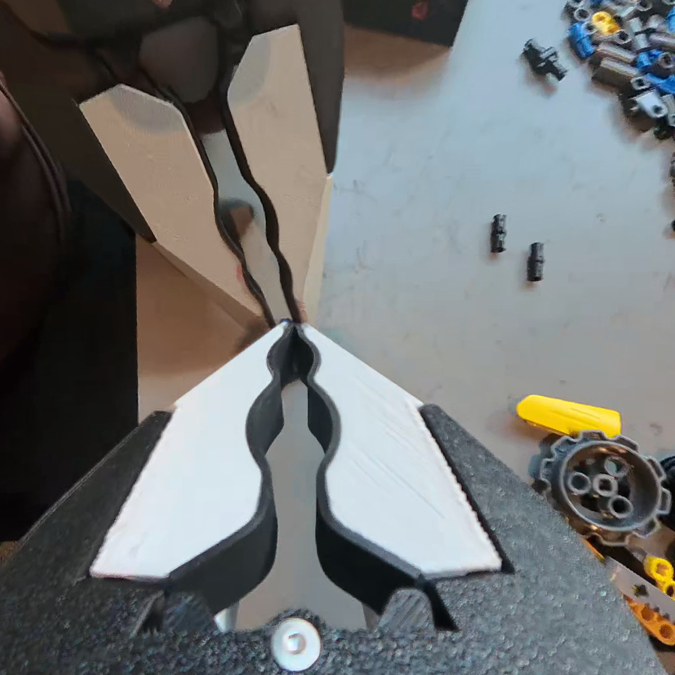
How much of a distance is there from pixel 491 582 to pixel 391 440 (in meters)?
0.032

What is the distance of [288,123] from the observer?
134mm

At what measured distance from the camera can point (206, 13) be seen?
119 millimetres

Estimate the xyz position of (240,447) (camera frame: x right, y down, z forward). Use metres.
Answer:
(-0.020, 0.022, 0.082)

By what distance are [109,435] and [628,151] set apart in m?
0.318

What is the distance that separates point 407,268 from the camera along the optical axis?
19.3cm

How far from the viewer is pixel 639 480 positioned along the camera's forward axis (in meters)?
0.160

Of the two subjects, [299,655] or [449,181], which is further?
[449,181]

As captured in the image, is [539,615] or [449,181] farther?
[449,181]

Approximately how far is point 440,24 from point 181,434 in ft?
0.721

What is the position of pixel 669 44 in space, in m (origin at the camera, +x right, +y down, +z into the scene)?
(0.146, -0.129, 0.217)

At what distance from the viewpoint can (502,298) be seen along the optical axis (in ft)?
0.630

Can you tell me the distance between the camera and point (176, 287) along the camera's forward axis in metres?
0.185

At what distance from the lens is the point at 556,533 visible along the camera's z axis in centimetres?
7.1

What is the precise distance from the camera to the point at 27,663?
1.83 inches

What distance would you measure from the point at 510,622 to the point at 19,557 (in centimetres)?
7.2

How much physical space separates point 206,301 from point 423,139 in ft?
0.408

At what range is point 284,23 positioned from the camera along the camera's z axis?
124 millimetres

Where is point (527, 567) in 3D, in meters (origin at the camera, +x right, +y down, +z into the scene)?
(0.028, 0.035, 0.065)
